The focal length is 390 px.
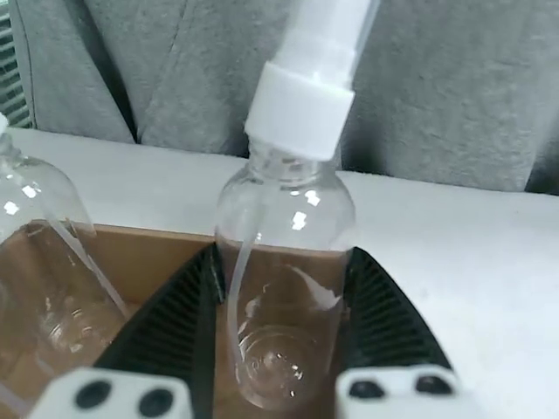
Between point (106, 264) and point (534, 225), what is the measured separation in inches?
10.92

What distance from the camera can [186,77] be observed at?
0.998 feet

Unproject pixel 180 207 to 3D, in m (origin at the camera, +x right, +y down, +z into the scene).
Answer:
(-0.081, -0.002, 0.297)

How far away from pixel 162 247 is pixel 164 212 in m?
0.110

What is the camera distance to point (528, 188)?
310 mm

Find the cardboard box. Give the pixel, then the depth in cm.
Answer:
(132, 252), 19.4 cm

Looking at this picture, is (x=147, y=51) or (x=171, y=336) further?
(x=147, y=51)

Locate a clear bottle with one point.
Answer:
(285, 218)

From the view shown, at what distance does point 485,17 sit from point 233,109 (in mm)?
183

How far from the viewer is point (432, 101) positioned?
27.4 cm

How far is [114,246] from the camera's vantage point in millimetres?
193

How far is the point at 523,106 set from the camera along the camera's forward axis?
0.263 metres

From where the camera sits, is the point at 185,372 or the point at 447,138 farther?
the point at 447,138

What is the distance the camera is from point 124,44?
0.998 ft

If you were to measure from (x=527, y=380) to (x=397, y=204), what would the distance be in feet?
0.463

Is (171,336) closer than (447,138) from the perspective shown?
Yes

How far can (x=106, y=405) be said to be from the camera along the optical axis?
6.8 cm

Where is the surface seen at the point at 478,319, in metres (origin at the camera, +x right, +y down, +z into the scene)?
(0.105, 0.060, 0.217)

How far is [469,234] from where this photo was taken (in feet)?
0.892
